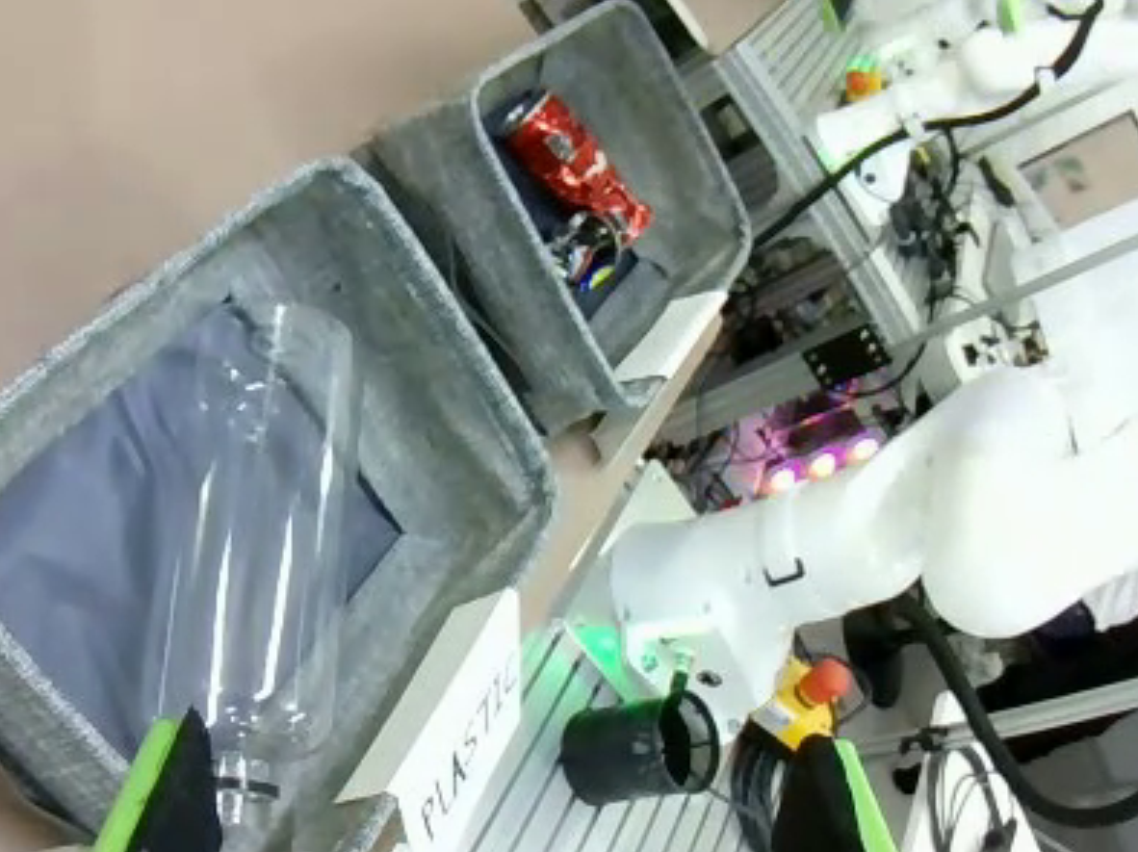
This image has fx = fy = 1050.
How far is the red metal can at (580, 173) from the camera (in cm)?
79.2
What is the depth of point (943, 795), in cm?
108.5
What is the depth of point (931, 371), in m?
1.741
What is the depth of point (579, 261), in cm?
74.1
